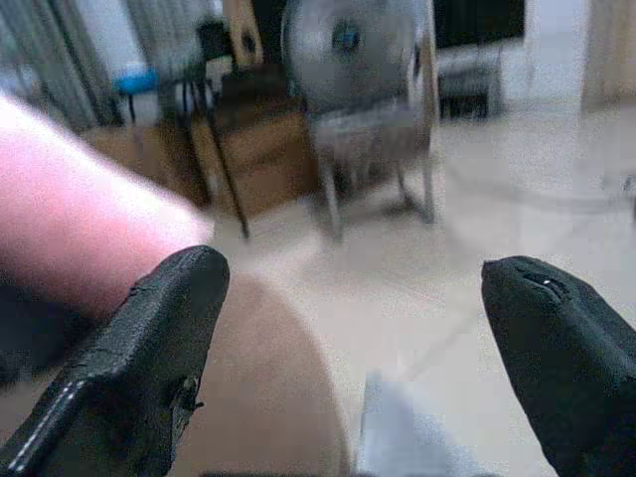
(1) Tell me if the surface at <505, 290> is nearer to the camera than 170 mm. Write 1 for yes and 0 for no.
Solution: 1
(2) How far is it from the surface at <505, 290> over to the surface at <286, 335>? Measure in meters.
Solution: 0.460 m
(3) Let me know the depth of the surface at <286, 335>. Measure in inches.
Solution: 20.7 in
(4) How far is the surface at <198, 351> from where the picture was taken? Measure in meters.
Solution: 0.084 m
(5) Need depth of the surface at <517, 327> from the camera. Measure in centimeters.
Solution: 8.5 cm
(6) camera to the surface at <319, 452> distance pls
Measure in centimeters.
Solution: 39.1 cm
